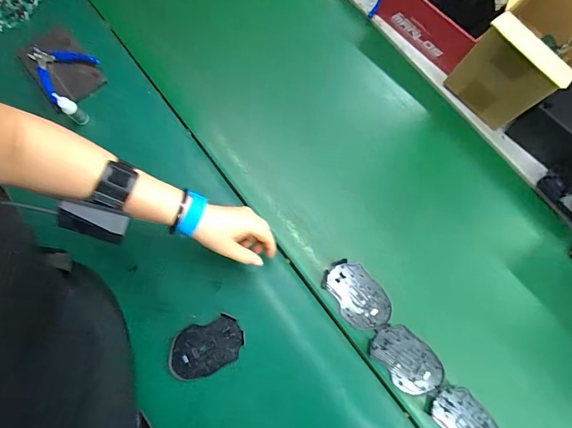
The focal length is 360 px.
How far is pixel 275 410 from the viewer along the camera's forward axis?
516 mm

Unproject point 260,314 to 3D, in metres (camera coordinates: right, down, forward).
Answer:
(-0.039, 0.156, 0.554)

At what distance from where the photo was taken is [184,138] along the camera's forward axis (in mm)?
601

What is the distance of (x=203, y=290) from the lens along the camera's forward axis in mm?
554

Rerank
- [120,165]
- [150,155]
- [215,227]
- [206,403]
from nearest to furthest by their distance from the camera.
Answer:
1. [120,165]
2. [215,227]
3. [206,403]
4. [150,155]

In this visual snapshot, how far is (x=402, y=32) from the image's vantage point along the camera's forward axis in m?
0.651

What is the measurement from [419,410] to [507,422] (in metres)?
0.128

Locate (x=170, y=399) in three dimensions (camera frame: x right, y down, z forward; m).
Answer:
(-0.166, 0.267, 0.515)

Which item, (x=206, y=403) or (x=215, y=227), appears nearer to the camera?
(x=215, y=227)

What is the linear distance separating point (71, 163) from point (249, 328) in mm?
332

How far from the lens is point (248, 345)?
0.541m

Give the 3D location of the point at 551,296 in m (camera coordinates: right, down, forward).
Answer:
(0.406, 0.126, 0.548)

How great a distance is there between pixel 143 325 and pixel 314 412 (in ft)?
0.926

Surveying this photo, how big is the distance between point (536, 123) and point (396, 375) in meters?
0.457

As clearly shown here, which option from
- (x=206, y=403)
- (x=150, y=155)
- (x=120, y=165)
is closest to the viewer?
(x=120, y=165)

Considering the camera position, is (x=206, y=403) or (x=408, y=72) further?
(x=408, y=72)

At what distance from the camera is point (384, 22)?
0.659m

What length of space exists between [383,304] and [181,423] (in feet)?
1.124

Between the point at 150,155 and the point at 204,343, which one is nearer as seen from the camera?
the point at 204,343

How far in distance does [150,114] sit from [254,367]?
446 millimetres

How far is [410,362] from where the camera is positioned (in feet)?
1.747

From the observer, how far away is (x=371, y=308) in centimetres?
54.8

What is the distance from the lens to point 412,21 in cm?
62.5
